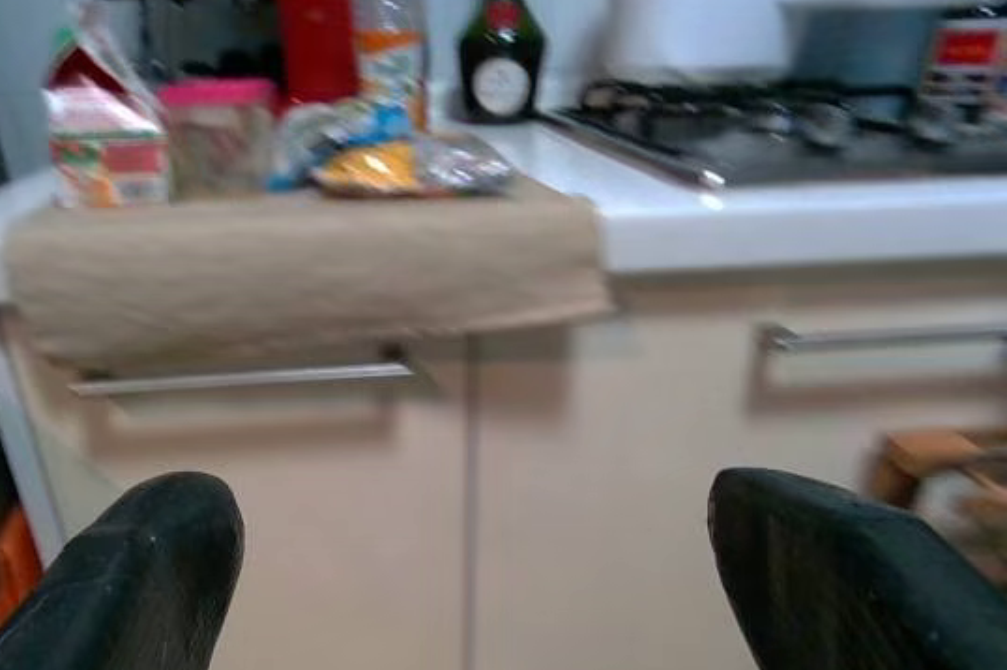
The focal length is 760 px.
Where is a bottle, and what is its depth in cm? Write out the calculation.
Position in the image: (502, 51)
Endpoints: (463, 39), (544, 54)
Apparent span = √((544 − 463)² + (54 − 39)²) = 82 px
Actual span ≈ 8.9 cm
Distance = focal length × actual span ÷ apparent span = 760 × 8.9 ÷ 82 = 82.5 cm
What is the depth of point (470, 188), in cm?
45.4
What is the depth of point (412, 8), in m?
0.575
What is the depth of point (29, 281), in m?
0.407
